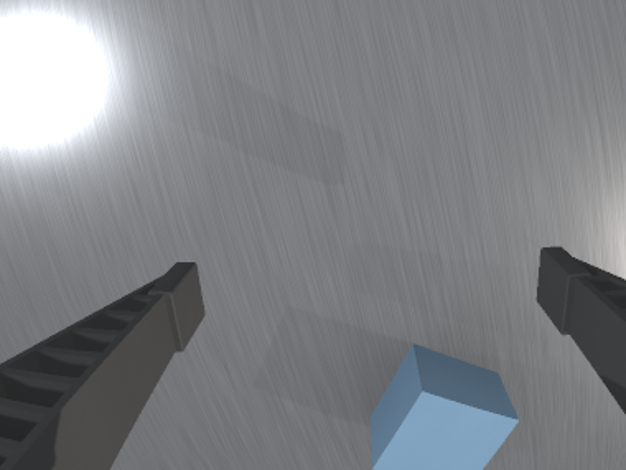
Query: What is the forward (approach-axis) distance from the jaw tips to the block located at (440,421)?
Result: 0.011 m.
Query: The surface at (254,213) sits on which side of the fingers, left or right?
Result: left
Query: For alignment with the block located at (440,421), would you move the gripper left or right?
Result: Right for the block located at (440,421).
